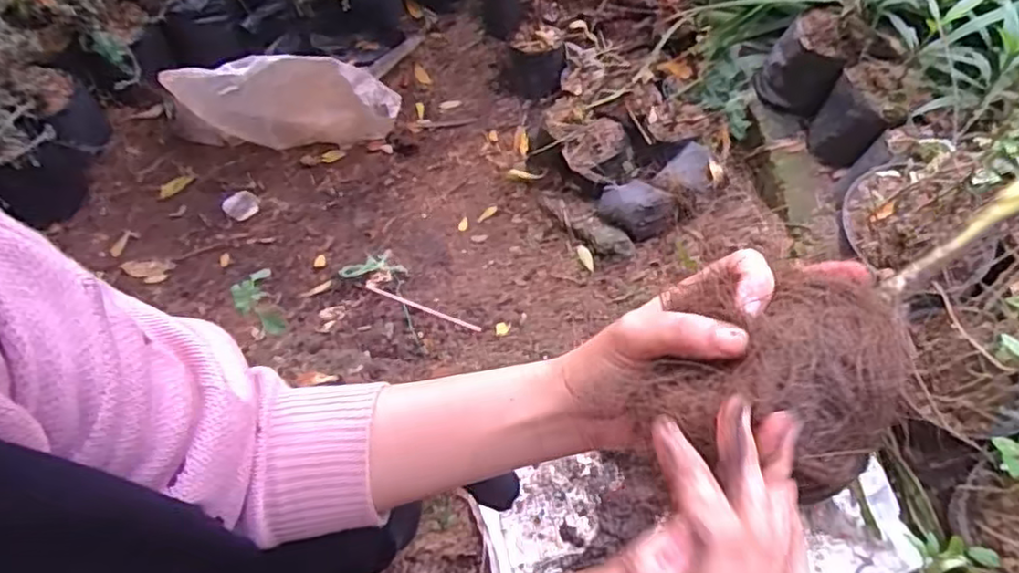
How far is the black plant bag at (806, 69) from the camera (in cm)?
110.4
